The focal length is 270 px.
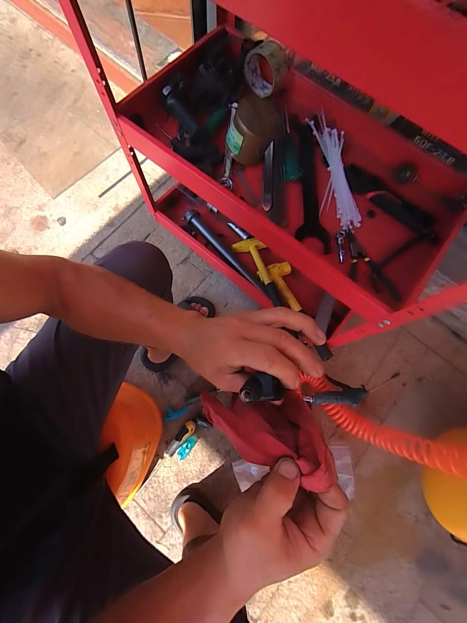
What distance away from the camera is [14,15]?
1032mm

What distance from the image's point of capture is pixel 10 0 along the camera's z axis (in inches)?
40.77

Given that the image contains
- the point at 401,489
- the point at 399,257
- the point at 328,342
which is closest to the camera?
the point at 399,257

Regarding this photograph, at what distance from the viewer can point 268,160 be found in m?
0.56

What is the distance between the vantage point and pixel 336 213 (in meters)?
0.54

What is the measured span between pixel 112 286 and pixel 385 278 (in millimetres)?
447

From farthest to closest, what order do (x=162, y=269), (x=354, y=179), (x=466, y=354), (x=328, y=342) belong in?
1. (x=466, y=354)
2. (x=328, y=342)
3. (x=354, y=179)
4. (x=162, y=269)

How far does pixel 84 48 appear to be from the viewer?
16.06 inches

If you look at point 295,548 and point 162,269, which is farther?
point 162,269

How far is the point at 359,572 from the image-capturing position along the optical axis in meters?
0.67

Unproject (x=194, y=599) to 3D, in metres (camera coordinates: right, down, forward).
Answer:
(-0.031, 0.231, 0.216)

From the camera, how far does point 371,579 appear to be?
2.198ft

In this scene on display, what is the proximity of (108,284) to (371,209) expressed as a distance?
0.51 meters

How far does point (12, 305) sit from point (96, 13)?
1368 mm

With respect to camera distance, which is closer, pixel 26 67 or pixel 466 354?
pixel 466 354

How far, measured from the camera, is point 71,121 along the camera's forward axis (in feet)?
3.16

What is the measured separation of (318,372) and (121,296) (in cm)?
23.8

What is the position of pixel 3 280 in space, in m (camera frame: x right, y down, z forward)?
(-0.244, -0.033, 0.286)

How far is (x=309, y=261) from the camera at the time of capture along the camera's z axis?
1.550ft

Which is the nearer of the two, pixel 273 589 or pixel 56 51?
pixel 273 589

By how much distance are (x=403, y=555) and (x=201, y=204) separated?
1089 mm

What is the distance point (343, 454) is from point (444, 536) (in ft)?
1.03

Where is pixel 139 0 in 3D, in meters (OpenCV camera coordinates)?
(-0.392, -1.294, 1.121)
